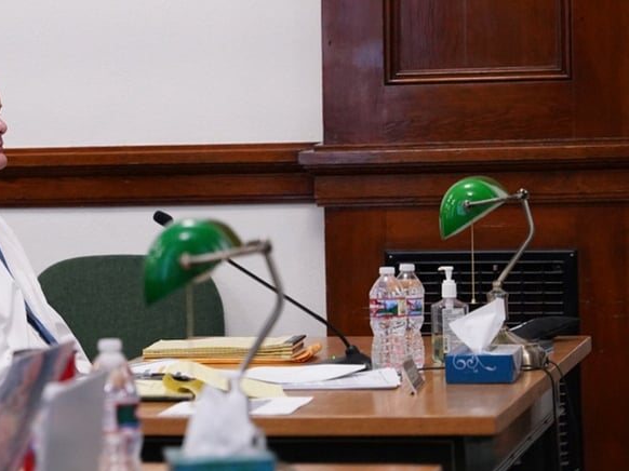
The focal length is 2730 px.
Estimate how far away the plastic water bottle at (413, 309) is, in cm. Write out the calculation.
Edges: (408, 263), (422, 368)
Real size ≈ 23.0 cm
Size in the image = sqrt((422 - 408)^2 + (368 - 263)^2) = 106 px
Depth = focal length * real size / size in the image = 2730 * 23.0 / 106 = 592.4 cm
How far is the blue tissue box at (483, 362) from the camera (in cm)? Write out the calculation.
Edges: (444, 364), (521, 364)
Real size ≈ 13.8 cm
Size in the image = 521 - 444 = 77 px
Depth = focal length * real size / size in the image = 2730 * 13.8 / 77 = 489.3 cm
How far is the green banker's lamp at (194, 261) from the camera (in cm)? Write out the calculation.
Edges: (158, 234), (276, 323)
Real size ≈ 15.6 cm
Size in the image = sqrt((276 - 158)^2 + (323 - 234)^2) = 148 px
Depth = focal length * real size / size in the image = 2730 * 15.6 / 148 = 287.8 cm
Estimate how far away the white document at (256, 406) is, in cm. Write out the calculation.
Edges: (168, 407), (305, 405)
Real size ≈ 22.5 cm
Size in the image = sqrt((305 - 168)^2 + (407 - 405)^2) = 137 px
Depth = focal length * real size / size in the image = 2730 * 22.5 / 137 = 448.4 cm
